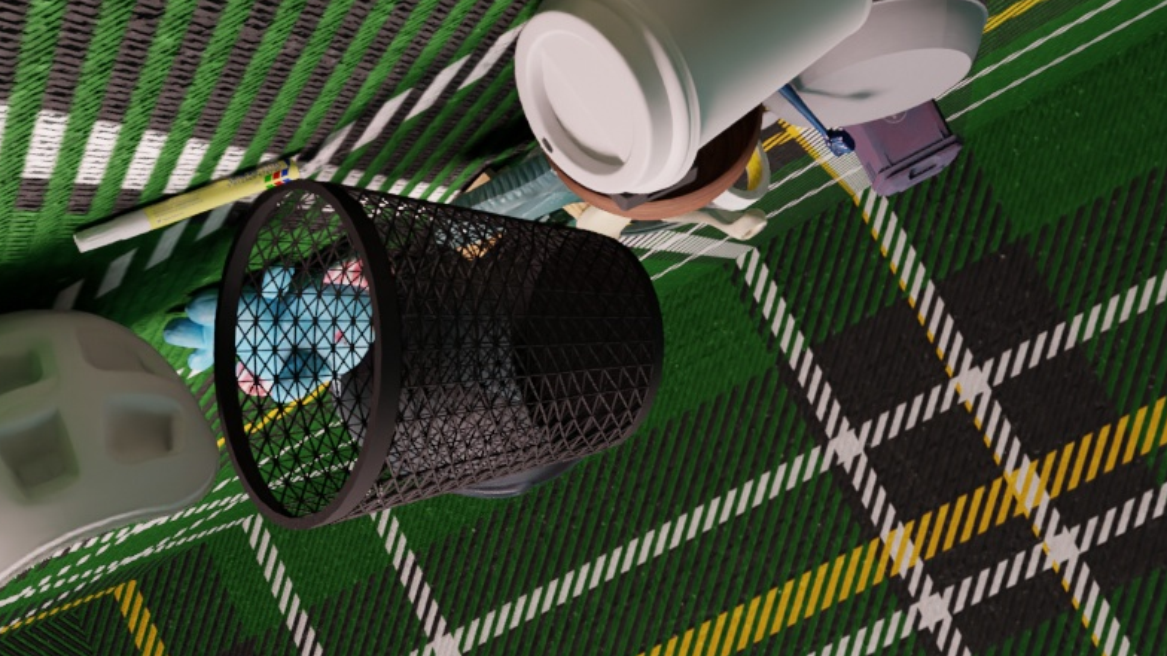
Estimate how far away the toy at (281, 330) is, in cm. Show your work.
Edge pixels: (163, 333), (375, 333)
True size across the line of sight ≈ 17.1 cm
Size in the image = 375 - 163 = 212 px
Focal length ≈ 1370 px
Distance = focal length * true size / size in the image = 1370 * 17.1 / 212 = 110.5 cm
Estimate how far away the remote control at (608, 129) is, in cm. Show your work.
Edge pixels: (525, 117), (702, 117)
True size across the line of sight ≈ 11.3 cm
Size in the image = 702 - 525 = 177 px
Distance = focal length * true size / size in the image = 1370 * 11.3 / 177 = 87.5 cm
